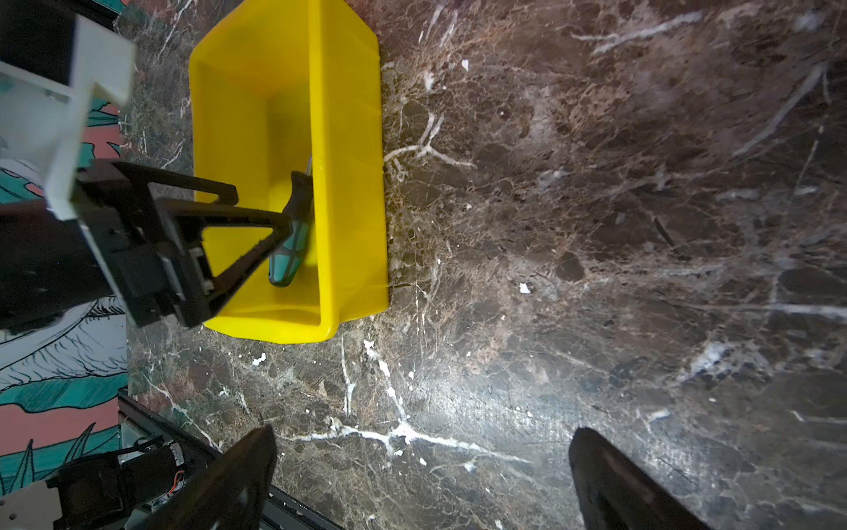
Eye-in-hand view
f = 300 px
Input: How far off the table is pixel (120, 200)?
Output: 14.8 centimetres.
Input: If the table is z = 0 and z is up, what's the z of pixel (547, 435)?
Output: 0.0 centimetres.
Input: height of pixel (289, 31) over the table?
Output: 4.8 centimetres.
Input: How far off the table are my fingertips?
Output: 12.6 centimetres.
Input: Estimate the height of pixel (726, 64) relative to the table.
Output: 0.0 centimetres.
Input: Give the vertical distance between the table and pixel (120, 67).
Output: 15.7 centimetres.
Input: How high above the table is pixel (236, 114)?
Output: 4.6 centimetres.
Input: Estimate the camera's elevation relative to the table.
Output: 20.6 centimetres.
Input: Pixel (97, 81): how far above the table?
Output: 16.5 centimetres.
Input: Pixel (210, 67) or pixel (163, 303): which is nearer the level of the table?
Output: Pixel (210, 67).
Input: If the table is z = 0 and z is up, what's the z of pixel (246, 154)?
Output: 3.7 centimetres.
